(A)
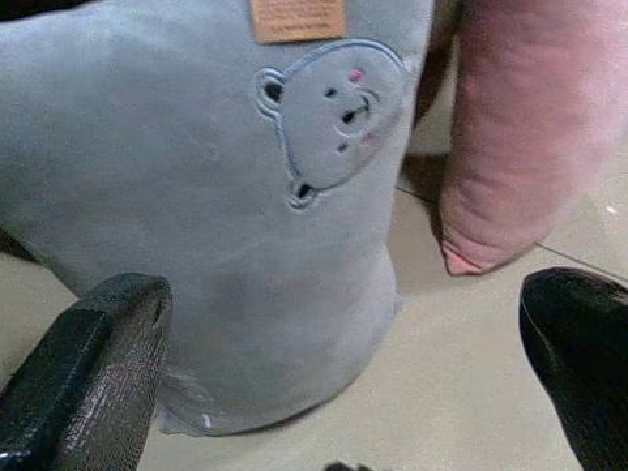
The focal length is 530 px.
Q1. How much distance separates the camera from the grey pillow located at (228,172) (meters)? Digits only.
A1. 0.245

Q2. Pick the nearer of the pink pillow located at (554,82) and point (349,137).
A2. point (349,137)

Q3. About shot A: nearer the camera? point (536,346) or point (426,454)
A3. point (536,346)

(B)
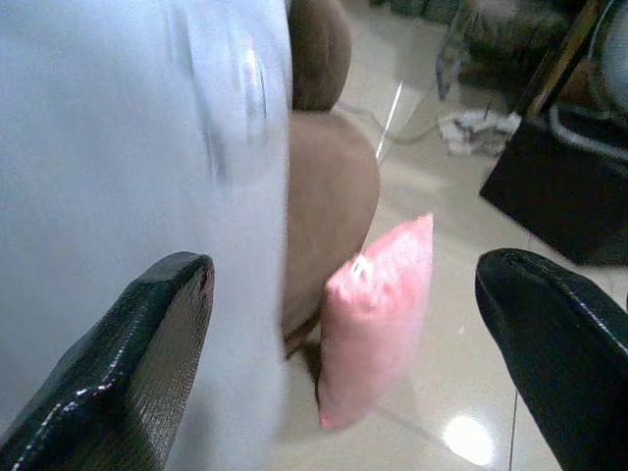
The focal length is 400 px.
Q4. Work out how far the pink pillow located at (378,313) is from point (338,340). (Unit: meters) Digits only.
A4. 0.081

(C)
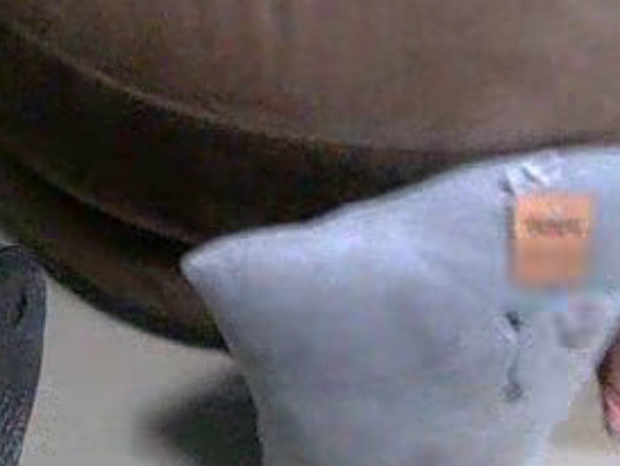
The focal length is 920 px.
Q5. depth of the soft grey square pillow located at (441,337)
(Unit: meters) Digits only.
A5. 0.501

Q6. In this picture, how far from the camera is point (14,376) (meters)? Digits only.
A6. 0.096

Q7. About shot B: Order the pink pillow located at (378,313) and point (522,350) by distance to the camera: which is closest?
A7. point (522,350)

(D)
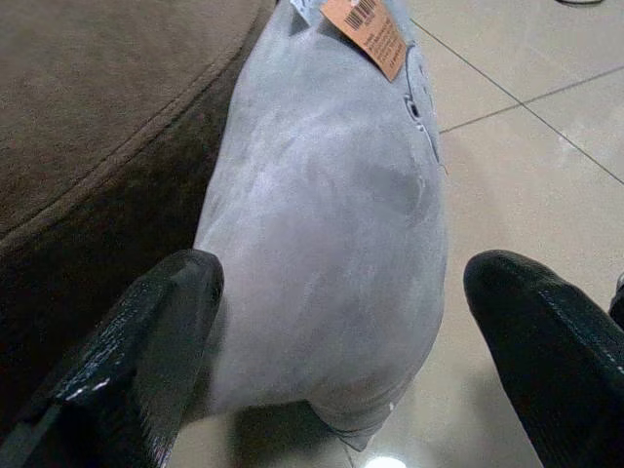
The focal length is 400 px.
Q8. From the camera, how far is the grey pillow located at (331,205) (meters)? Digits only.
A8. 0.145

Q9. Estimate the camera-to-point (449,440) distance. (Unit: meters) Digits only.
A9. 0.417

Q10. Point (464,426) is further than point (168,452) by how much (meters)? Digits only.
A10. 0.347

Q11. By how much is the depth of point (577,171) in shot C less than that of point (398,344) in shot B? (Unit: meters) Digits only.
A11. 0.170

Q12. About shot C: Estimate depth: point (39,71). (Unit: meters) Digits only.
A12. 0.592

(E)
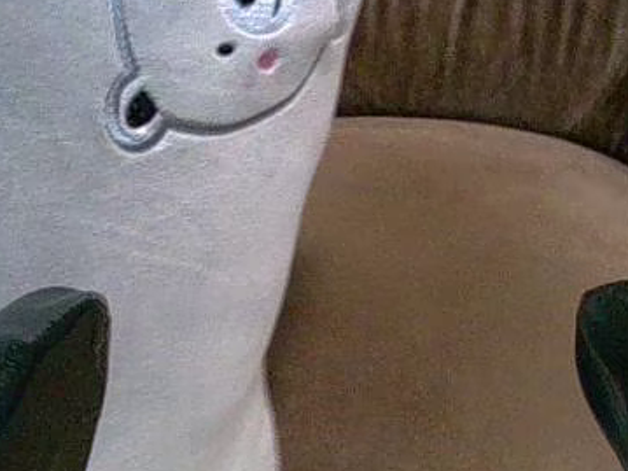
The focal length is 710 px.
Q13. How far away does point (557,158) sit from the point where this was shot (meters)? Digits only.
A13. 0.767

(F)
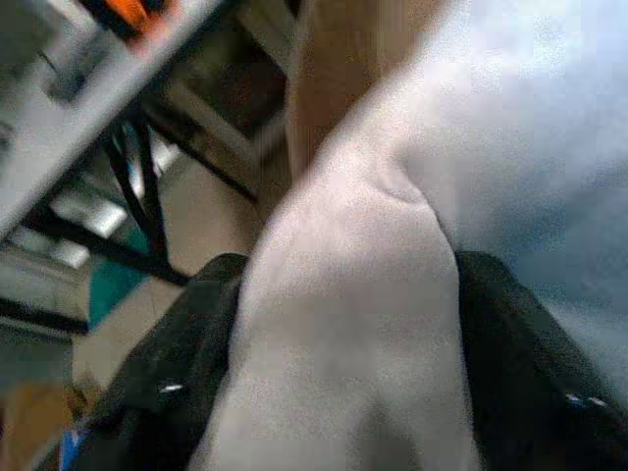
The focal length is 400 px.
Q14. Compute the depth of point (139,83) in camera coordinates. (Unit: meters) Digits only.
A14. 0.442

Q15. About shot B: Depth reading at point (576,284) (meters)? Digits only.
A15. 0.075

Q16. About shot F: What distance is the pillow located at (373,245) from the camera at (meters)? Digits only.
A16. 0.076

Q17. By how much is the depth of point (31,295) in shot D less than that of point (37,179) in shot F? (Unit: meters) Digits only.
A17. 0.326

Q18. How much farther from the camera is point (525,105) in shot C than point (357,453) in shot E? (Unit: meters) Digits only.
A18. 0.106

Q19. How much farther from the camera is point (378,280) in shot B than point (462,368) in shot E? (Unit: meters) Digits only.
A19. 0.113

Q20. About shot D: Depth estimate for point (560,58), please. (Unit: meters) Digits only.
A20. 0.830

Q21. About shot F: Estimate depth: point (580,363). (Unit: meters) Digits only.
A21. 0.060

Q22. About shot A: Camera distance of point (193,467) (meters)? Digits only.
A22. 0.461

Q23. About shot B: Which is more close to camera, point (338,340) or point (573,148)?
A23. point (338,340)

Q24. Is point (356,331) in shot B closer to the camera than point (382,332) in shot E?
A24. no

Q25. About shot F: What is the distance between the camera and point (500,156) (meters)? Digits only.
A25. 0.083

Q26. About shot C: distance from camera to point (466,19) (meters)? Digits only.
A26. 0.565

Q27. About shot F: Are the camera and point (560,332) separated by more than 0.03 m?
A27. yes

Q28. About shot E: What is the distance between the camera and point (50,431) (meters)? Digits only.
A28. 0.077

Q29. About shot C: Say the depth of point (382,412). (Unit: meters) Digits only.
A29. 0.525

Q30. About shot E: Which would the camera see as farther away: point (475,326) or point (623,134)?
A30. point (623,134)

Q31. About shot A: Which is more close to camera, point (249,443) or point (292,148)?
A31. point (292,148)

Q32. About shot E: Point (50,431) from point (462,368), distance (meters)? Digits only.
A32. 0.457

